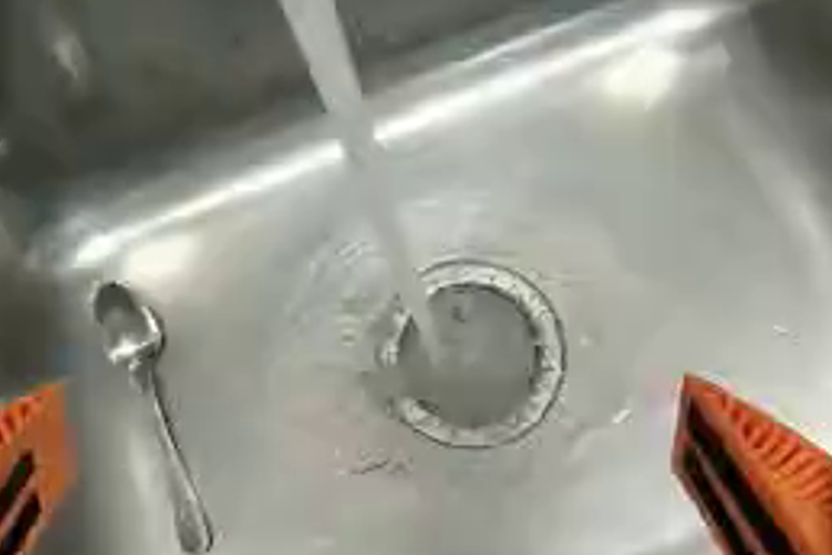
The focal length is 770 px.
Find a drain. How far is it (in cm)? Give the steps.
Position in the image: (475, 398)
Endpoints: (472, 262), (472, 446)
Size in pixels = 446 - 262 = 184 px
Physical size: about 10.8 cm
Distance = focal length * physical size / size in pixels = 770 * 10.8 / 184 = 45.2 cm
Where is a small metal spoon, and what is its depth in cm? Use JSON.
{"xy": [130, 327], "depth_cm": 47.8}
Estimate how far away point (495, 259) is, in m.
0.47
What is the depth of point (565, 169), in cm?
47.9
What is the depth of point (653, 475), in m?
0.43
